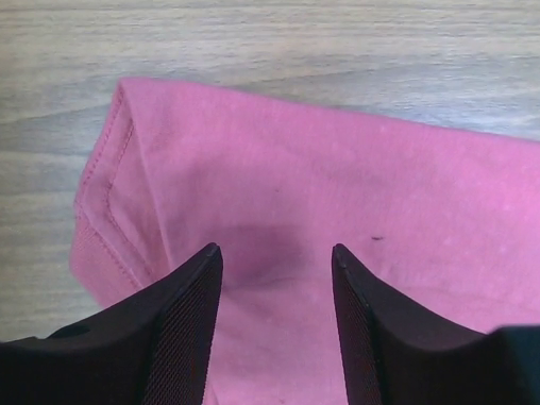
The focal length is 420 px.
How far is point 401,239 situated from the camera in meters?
0.181

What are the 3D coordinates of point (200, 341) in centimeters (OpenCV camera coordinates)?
(-1.9, 3.7, 11.3)

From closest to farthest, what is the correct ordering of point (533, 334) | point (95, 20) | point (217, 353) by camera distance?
point (533, 334) < point (95, 20) < point (217, 353)

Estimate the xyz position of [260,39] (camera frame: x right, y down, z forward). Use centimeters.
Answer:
(-0.4, -6.5, 16.6)

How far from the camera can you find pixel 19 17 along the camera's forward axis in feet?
0.535

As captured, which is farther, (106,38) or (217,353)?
(217,353)

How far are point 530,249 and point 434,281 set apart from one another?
4.7 cm

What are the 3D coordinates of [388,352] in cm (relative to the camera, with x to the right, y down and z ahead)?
(1.7, 2.2, 6.0)

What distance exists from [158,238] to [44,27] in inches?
3.67

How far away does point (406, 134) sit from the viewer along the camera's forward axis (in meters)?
0.173

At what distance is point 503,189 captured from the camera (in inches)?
7.00

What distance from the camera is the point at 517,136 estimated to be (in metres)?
0.175

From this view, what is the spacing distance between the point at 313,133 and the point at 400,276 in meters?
0.075

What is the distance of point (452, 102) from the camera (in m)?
0.172

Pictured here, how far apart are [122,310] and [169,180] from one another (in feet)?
0.287

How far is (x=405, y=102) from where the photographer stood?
171 mm

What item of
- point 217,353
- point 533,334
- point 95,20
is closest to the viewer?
point 533,334

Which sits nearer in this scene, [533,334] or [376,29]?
[533,334]

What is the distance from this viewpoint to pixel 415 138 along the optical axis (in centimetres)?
17.4

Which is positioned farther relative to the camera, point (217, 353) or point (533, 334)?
point (217, 353)

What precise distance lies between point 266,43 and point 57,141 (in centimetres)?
9.3

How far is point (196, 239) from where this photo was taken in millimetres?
175
